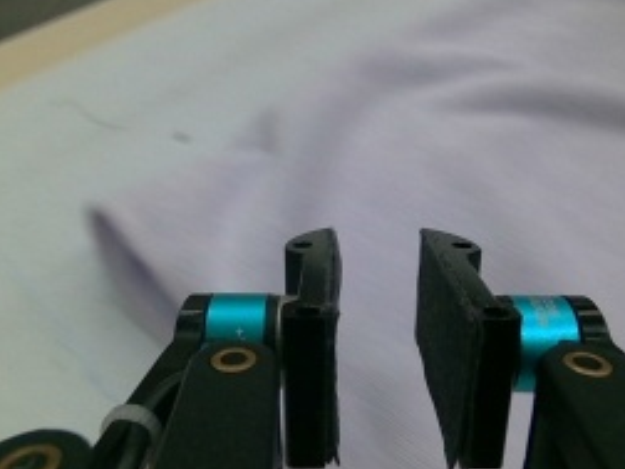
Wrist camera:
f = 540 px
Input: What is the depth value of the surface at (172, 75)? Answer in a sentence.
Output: By my estimate, the surface at (172, 75) is 28.1 centimetres from the camera.
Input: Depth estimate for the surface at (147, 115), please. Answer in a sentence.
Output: The distance from the camera to the surface at (147, 115) is 26.0 centimetres.
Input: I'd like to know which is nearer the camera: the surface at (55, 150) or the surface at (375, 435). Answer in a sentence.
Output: Comparing the surface at (55, 150) with the surface at (375, 435), the nearer to the camera is the surface at (375, 435).
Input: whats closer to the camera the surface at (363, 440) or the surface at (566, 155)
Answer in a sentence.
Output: Between the surface at (363, 440) and the surface at (566, 155), the one more in the foreground is the surface at (363, 440).
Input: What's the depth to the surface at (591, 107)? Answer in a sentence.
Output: From the viewpoint of this photo, the surface at (591, 107) is 26.0 centimetres away.
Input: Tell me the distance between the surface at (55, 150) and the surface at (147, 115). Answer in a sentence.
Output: The real-world distance between the surface at (55, 150) and the surface at (147, 115) is approximately 4.4 centimetres.
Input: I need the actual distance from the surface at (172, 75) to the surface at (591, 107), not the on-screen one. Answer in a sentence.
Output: A string stretched from the surface at (172, 75) to the surface at (591, 107) would measure 21.0 centimetres.
